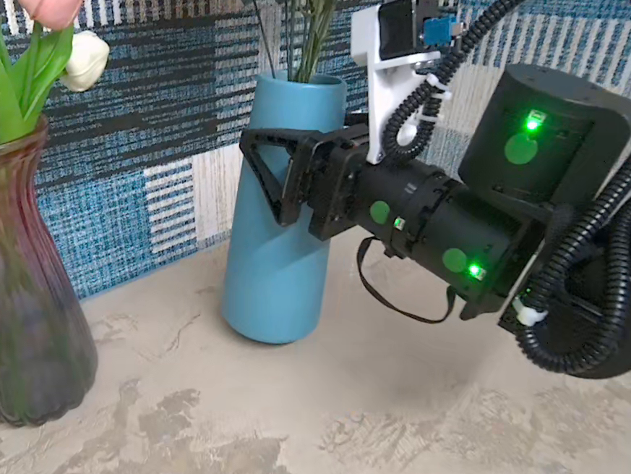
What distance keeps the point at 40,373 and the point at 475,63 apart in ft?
2.177

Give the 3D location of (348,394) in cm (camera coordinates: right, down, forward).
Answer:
(2.6, 13.1, 42.9)

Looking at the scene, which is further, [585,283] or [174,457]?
[174,457]

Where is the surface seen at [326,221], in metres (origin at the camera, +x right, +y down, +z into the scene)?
(0.004, -0.009, 0.359)

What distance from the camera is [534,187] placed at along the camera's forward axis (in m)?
0.298

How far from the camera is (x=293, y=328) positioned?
1.511 ft

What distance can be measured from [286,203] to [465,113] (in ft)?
1.555

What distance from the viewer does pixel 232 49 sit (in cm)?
60.6

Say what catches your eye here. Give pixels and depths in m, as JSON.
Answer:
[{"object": "blue vase", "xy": [275, 285], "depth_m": 0.440}]

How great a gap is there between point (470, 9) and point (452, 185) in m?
0.472

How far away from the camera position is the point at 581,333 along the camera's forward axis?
0.934ft

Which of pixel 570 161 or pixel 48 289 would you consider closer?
pixel 570 161

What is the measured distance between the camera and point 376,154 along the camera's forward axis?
34.7 centimetres

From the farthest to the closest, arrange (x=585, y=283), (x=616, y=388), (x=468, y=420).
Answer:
(x=616, y=388), (x=468, y=420), (x=585, y=283)

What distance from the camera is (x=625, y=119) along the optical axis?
0.280m

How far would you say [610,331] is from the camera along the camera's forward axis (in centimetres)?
27.4

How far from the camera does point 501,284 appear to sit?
12.62 inches

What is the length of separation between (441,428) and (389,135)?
227 mm
